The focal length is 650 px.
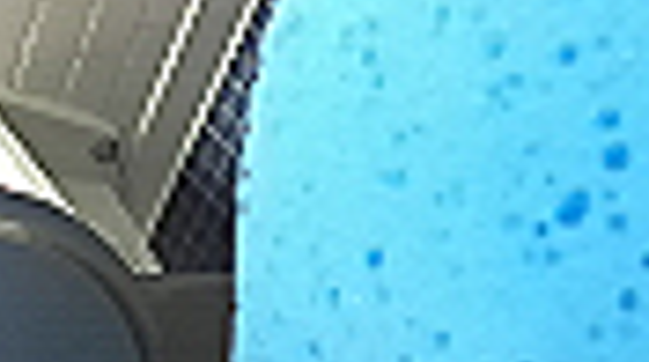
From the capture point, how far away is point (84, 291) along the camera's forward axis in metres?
0.190

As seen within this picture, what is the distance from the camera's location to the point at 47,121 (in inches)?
48.05

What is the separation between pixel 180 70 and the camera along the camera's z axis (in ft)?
4.414

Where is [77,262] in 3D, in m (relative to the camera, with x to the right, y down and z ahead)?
(-0.068, 0.023, 0.189)

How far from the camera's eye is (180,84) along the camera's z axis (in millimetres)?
1345

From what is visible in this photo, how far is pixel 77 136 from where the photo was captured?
4.142ft

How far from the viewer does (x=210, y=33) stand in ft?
4.222

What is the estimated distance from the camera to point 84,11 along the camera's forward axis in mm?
1199

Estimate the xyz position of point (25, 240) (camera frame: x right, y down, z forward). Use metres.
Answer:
(-0.078, 0.016, 0.180)

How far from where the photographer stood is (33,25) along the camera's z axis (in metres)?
1.165

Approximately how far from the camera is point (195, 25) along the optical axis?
1.323m
